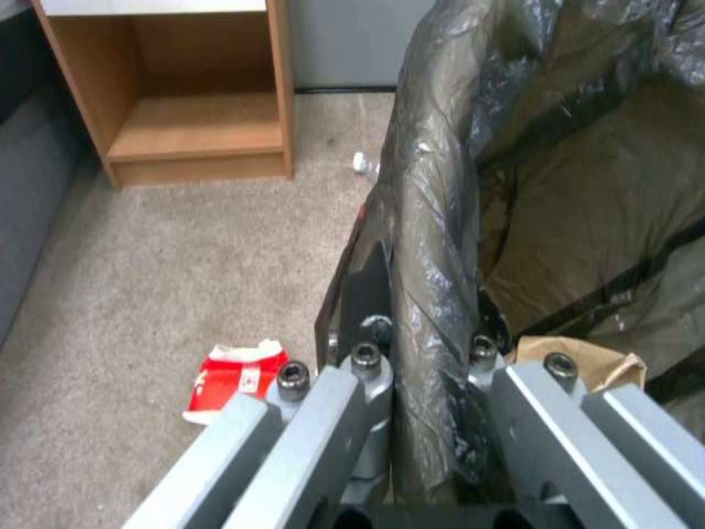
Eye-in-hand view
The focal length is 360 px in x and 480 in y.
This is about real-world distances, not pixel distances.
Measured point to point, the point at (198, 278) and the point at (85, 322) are 17.6 cm apart.
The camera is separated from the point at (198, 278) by 63.4 cm.
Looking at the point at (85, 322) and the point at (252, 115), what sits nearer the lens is the point at (85, 322).
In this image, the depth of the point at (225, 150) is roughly 74.4 cm.
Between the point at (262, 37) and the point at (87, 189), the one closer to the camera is the point at (87, 189).
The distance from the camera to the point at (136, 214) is 72.0 cm.
